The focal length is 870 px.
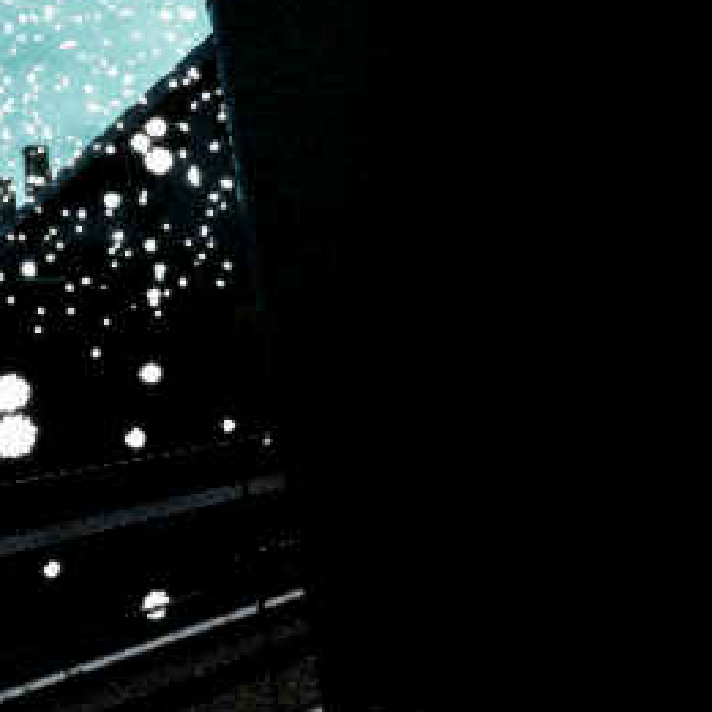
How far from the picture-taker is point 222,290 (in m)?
30.2

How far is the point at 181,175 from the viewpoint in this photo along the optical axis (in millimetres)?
31779

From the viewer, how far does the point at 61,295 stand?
2968cm

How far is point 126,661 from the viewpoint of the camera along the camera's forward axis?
1019 centimetres

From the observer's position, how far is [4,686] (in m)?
11.5
